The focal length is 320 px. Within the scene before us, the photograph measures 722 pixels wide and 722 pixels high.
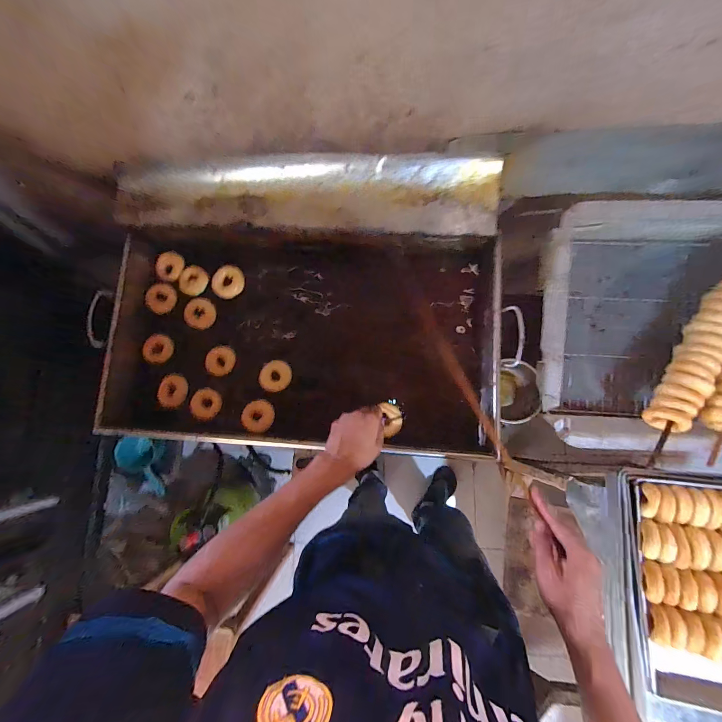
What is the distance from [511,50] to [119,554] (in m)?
1.80

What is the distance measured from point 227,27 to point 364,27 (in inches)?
7.66

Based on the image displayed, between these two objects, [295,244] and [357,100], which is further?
[295,244]

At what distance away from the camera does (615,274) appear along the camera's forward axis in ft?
2.44

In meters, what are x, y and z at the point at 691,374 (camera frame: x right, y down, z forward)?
(0.642, 0.027, 0.623)

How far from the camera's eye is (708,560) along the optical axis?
59.1 centimetres

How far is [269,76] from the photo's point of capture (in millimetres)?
508

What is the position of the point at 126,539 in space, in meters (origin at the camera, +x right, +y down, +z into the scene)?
(-0.902, 0.686, 1.238)

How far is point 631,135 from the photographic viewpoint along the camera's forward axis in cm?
66.4

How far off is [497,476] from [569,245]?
1092 millimetres

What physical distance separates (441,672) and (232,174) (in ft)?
2.80

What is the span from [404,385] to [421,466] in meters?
0.80

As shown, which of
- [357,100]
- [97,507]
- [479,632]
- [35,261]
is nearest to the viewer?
[479,632]

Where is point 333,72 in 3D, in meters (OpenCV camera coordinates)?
(-0.042, -0.441, 0.491)

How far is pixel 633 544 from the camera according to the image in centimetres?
63.5

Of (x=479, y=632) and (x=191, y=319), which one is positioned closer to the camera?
(x=479, y=632)

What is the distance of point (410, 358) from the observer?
79.0 centimetres

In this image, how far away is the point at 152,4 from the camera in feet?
1.38

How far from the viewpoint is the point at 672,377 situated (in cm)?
63.9

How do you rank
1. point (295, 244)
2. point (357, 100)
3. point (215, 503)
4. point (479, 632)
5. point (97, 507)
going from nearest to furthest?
point (479, 632) → point (357, 100) → point (295, 244) → point (97, 507) → point (215, 503)

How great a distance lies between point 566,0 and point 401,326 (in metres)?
0.55

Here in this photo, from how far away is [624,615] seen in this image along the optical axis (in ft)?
2.10

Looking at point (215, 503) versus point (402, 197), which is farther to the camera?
point (215, 503)
